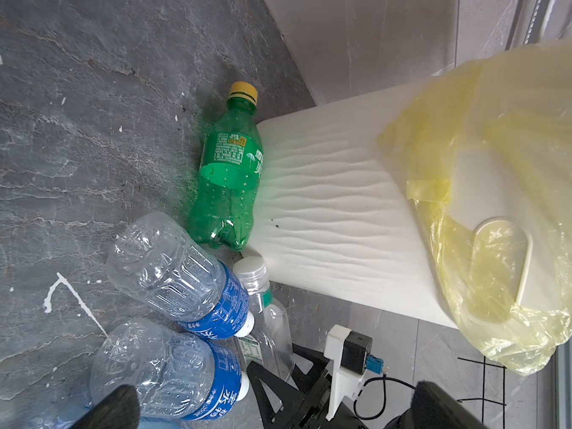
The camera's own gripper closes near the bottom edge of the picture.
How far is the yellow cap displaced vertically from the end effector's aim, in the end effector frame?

up: 3.4 inches

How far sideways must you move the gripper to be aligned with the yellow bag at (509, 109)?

right: 6.4 inches

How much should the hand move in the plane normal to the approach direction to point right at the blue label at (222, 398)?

left: 1.8 inches / down: 5.7 inches

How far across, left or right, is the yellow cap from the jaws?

left: 1.3 inches

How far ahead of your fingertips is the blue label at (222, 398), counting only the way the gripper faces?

4.2 inches

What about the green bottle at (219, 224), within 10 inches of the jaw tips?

yes

